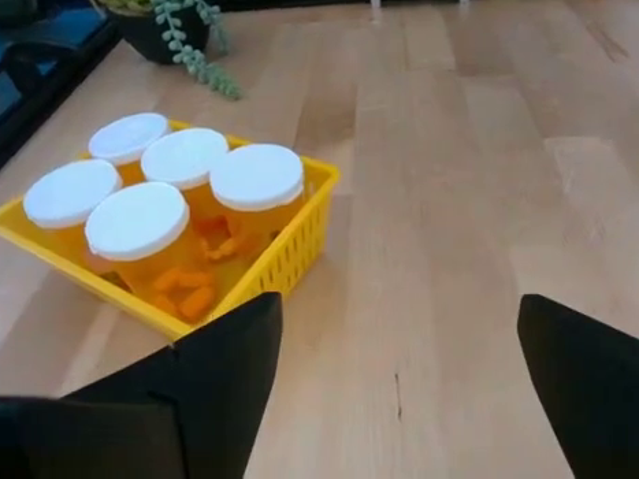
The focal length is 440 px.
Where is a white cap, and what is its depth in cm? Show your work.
Pixel: (67, 192)
Opposite edges: (36, 223), (104, 160)
Span in pixels = √((104 − 36)² + (223 − 160)²) = 93 px
Physical span ≈ 4.5 cm
Distance from the camera = focal length × physical span / span in pixels = 440 × 4.5 / 93 = 21.3 cm
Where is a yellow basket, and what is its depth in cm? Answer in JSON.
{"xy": [286, 259], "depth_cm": 21.4}
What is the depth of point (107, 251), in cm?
18.8
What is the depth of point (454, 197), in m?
0.293
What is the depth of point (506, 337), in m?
0.220
